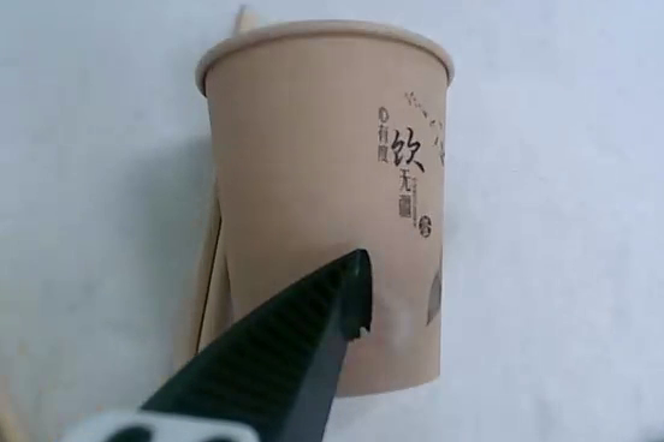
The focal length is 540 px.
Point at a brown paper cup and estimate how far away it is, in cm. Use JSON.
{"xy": [327, 109], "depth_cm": 13.0}
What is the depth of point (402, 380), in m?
0.131
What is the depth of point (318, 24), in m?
0.131
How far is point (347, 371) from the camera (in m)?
0.128
